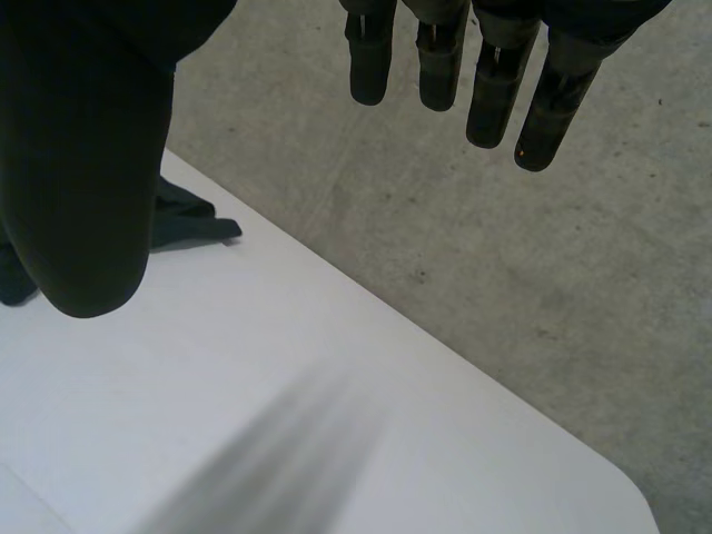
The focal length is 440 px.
<question>I'm trying to tell which is farther from the camera, the spot at pixel (298, 127) or the spot at pixel (612, 362).</question>
<answer>the spot at pixel (298, 127)</answer>
<question>Check which of the spot at pixel (587, 315) and the spot at pixel (61, 408) is farther from the camera.</question>
<answer>the spot at pixel (587, 315)</answer>
<question>Looking at this photo, what's the depth of the spot at pixel (565, 441) (inches)?</question>
<answer>25.4 inches</answer>
<question>Please give distance of the spot at pixel (565, 441) from the spot at pixel (298, 127). Give it in inches.</question>
<answer>25.4 inches</answer>
<question>Depth of the spot at pixel (563, 348) from the viewer (inches)?</question>
<answer>25.8 inches</answer>
